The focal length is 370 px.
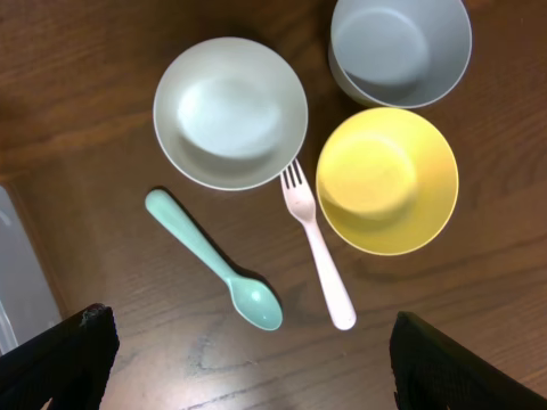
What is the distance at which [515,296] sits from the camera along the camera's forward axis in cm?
36.6

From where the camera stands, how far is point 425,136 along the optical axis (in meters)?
0.318

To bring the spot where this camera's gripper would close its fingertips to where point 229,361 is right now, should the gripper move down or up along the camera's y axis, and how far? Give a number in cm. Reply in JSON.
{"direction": "down", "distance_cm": 10.5}

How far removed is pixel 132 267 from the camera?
31.6cm

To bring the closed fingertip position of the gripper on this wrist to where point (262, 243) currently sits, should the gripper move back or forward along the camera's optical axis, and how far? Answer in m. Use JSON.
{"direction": "forward", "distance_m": 0.238}

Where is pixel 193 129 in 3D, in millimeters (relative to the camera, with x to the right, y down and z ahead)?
(-71, -66, 320)

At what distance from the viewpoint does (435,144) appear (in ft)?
1.040

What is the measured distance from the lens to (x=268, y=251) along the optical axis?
0.333m

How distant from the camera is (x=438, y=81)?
32.9cm

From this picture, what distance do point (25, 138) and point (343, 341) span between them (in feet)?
1.098

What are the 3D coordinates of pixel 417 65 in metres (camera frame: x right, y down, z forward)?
(0.133, -0.130, 0.351)

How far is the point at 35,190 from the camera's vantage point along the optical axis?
1.003 ft

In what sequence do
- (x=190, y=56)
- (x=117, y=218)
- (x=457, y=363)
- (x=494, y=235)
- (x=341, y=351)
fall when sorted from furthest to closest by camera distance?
(x=494, y=235) > (x=341, y=351) > (x=117, y=218) > (x=190, y=56) > (x=457, y=363)

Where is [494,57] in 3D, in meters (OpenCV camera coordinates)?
(0.212, -0.143, 0.368)

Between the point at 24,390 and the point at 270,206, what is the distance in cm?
28.1

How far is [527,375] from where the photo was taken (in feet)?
1.200

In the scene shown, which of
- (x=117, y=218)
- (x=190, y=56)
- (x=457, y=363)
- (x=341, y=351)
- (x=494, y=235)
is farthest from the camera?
(x=494, y=235)

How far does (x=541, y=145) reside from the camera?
37.3cm

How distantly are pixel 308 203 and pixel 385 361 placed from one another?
163 mm

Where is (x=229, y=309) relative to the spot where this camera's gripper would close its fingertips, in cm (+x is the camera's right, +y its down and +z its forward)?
(-3.3, 5.8, 23.2)

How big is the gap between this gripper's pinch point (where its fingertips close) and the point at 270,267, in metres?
0.239

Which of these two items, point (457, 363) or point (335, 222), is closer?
point (457, 363)

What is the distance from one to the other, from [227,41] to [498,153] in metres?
0.275

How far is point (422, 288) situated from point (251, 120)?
0.221 meters

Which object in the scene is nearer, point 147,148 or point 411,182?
point 147,148

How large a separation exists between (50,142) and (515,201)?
0.433 metres

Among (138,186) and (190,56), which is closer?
(190,56)
